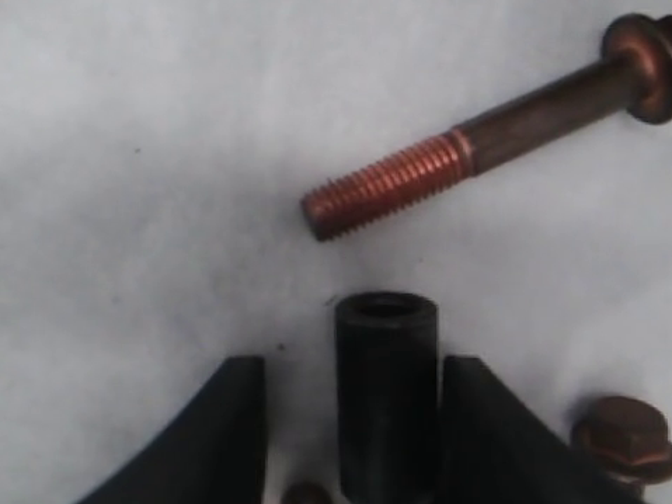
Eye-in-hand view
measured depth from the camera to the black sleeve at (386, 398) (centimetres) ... 10.9
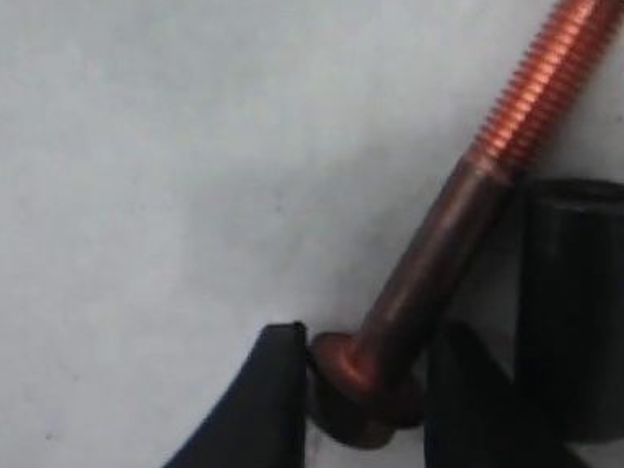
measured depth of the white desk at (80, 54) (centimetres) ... 13.1
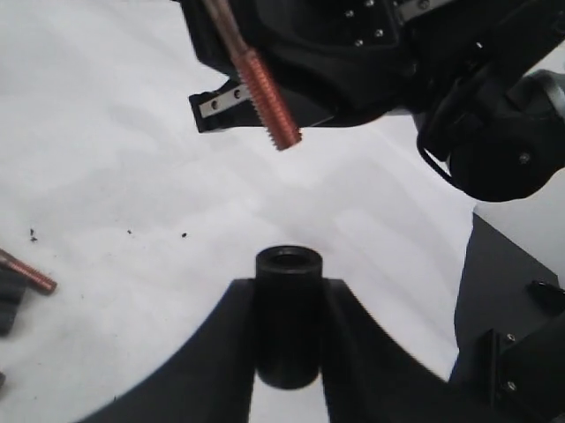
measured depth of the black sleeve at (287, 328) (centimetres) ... 10.2
